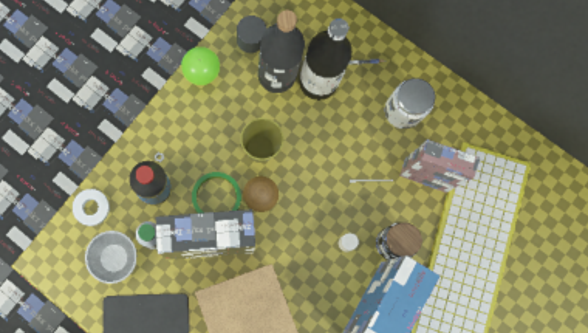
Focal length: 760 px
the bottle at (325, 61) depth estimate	4 ft.
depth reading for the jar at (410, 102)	5 ft.
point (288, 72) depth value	4 ft.
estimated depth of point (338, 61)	4 ft.
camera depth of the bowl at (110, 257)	5 ft.
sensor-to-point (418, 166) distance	4 ft.
